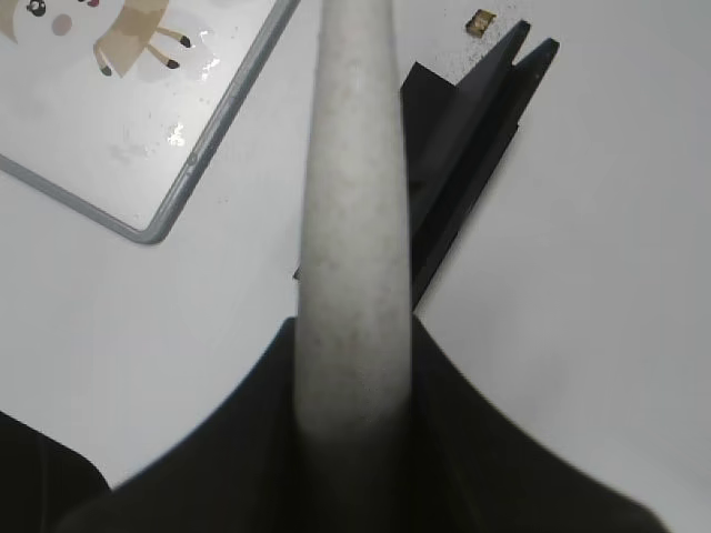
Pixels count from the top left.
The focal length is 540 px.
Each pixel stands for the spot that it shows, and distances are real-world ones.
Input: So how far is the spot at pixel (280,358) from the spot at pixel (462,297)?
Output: 27.0 cm.
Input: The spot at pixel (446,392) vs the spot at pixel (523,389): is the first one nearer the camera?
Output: Yep.
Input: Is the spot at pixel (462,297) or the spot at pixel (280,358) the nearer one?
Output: The spot at pixel (280,358).
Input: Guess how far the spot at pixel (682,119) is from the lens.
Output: 36.3 cm.
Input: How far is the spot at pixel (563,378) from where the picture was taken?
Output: 36.4 cm.
